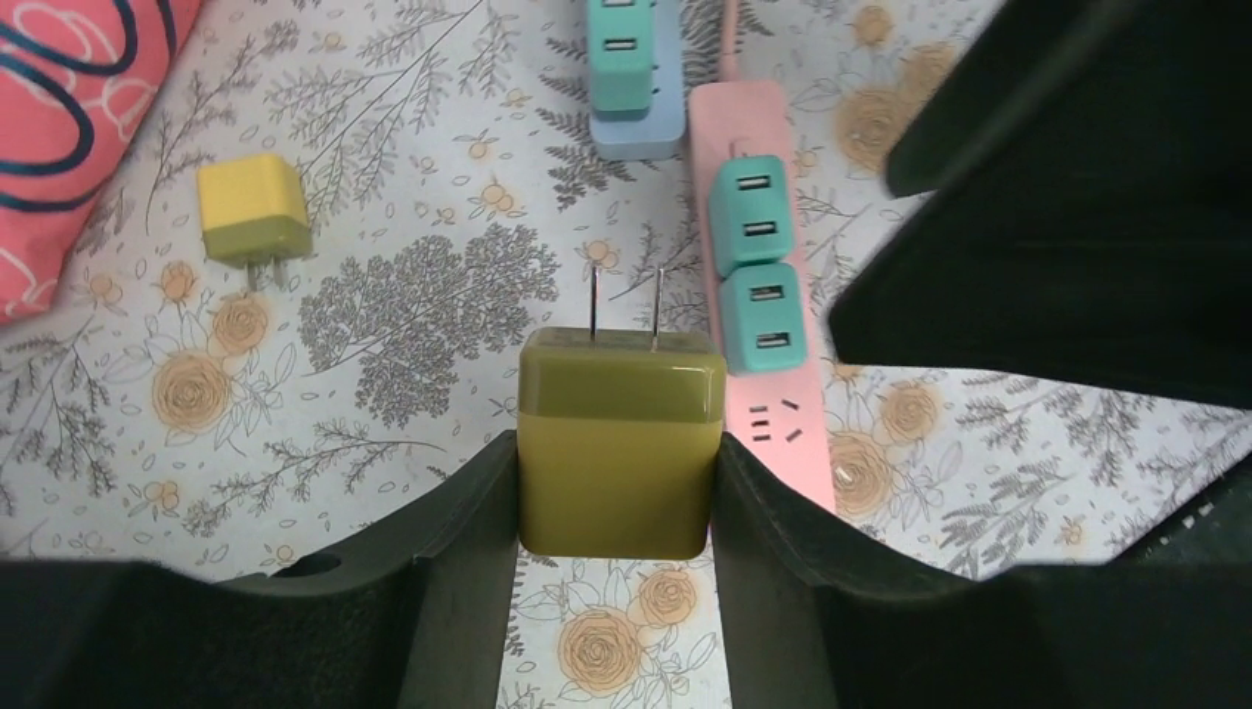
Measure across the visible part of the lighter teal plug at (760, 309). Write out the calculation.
Physical size: about 4.1 cm
Endpoints: (755, 264), (768, 371)
Apparent size = sqrt((768 - 755)^2 + (371 - 264)^2) = 108 px
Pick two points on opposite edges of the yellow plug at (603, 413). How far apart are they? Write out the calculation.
Physical size: about 3.9 cm
Endpoints: (519, 410), (723, 418)
Apparent size = sqrt((723 - 519)^2 + (418 - 410)^2) = 204 px
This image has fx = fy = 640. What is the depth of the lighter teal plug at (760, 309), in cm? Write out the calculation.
Distance from the camera = focal length * physical size / apparent size = 640 * 4.1 / 108 = 24.3 cm
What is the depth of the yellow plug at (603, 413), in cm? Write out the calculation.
Distance from the camera = focal length * physical size / apparent size = 640 * 3.9 / 204 = 12.2 cm
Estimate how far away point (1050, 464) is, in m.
0.31
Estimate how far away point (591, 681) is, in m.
0.30
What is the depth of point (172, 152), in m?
0.32
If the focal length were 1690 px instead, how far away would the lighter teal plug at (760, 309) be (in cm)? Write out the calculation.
Distance from the camera = focal length * physical size / apparent size = 1690 * 4.1 / 108 = 64.2 cm
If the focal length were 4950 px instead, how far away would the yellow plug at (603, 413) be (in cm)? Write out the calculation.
Distance from the camera = focal length * physical size / apparent size = 4950 * 3.9 / 204 = 94.6 cm
